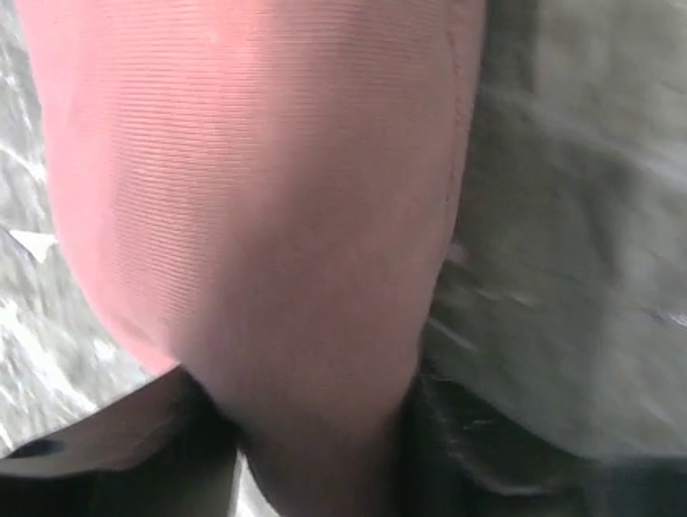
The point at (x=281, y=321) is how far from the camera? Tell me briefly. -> About 11 centimeters.
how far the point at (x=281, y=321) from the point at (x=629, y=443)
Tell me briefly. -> approx 8 centimeters
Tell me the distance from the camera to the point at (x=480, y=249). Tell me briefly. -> Looks like 14 centimeters.
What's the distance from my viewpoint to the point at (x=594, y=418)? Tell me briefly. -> 13 centimeters from the camera.
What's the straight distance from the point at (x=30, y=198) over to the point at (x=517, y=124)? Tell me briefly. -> ~18 centimeters
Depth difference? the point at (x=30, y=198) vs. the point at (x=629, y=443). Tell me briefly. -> Looks like 9 centimeters.
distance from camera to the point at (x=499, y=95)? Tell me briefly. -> Maybe 13 centimeters.
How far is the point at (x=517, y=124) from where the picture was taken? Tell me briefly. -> Depth: 13 centimeters.
